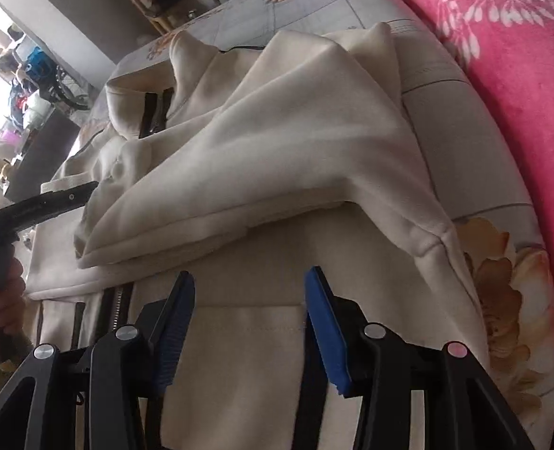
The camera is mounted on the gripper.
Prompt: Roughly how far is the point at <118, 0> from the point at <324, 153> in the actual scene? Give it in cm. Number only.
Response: 207.3

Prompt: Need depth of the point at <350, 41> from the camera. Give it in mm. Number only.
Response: 197

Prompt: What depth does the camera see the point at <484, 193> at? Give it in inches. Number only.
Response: 5.0

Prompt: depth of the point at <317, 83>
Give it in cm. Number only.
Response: 14.7

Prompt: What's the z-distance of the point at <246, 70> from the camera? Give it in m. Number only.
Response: 0.265

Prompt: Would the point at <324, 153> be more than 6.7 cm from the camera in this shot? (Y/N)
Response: Y

